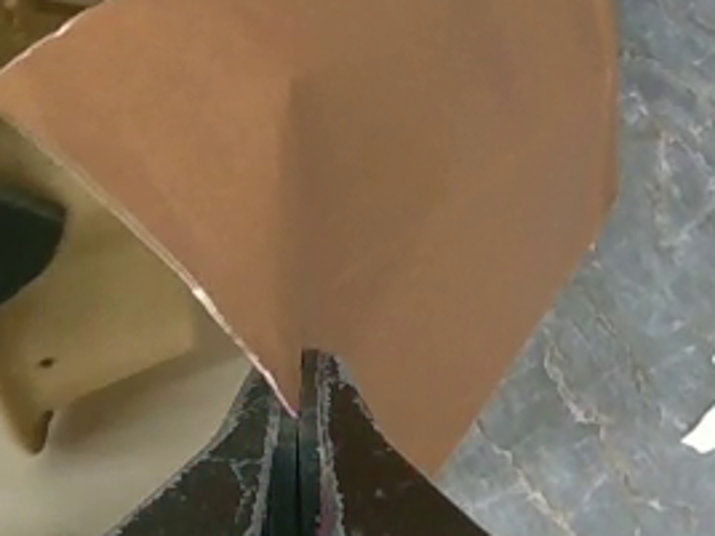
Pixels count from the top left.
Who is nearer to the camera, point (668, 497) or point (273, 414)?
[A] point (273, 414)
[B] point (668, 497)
[A]
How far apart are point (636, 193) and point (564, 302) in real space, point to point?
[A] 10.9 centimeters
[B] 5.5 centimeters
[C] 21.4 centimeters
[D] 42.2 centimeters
[B]
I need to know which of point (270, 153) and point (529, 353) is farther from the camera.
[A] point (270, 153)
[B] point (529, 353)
[B]
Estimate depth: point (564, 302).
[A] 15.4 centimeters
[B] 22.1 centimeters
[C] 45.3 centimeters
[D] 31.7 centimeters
[C]
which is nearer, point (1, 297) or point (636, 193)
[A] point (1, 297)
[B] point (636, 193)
[A]
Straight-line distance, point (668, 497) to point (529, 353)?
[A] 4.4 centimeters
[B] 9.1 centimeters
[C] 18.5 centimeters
[B]
